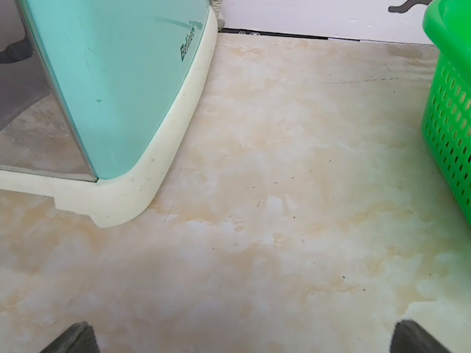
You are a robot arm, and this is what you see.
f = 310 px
In which direction and by how much should the end effector translate sideways to align with the toaster at (104, 42), in centimeters? Format: JSON Count right as positive.
=> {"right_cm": -6.1}
Along the gripper's forward direction, how far do the fingertips have left to the toaster at (104, 42), in centimeters? Format: JSON
=> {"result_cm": 8.9}
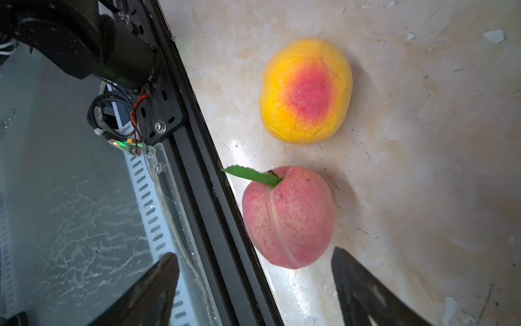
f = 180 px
In which direction and by how much should the end effector translate sideways to align with the black rail at (213, 197), in centimeters? Format: JSON Positive means right.
=> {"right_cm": -5.2}
Along the gripper's forward direction, how far do the fingertips have left to the black rail at (213, 197), in centimeters? Format: JSON
=> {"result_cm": 11.8}
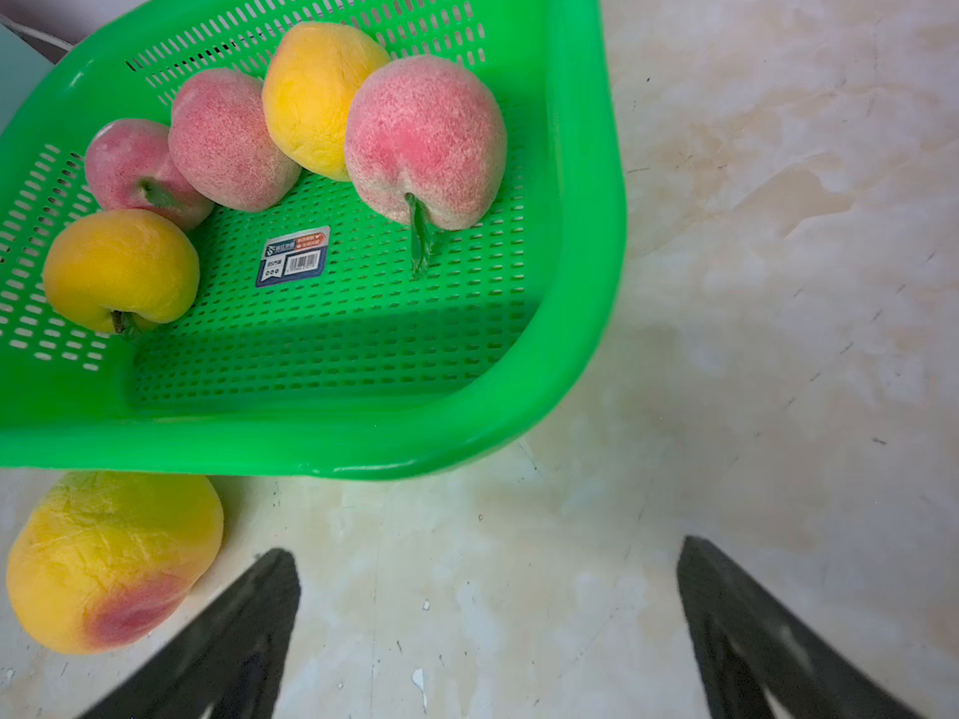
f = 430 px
In which direction and by how much should the end effector translate sideways to align with the green basket at (287, 442), in centimeters? Format: JSON Count right as positive.
=> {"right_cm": -6.0}
Along the gripper's forward direction, how far do the fingertips have left to the green basket at (287, 442), in centimeters? Format: JSON
=> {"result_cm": 3.6}
